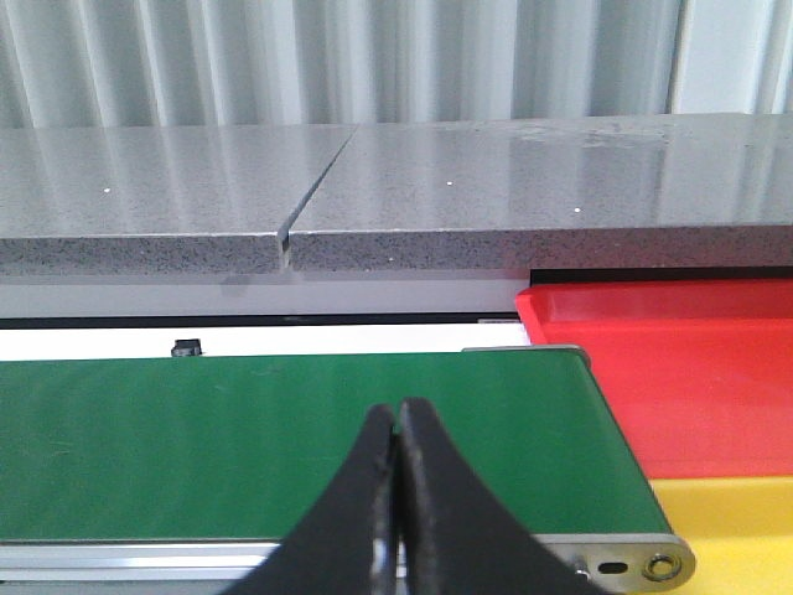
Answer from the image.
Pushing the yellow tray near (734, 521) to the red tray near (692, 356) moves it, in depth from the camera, farther
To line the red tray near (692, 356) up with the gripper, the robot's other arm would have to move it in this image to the left.
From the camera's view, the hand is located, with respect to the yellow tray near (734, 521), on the left.
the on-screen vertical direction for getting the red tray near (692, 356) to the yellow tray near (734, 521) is down
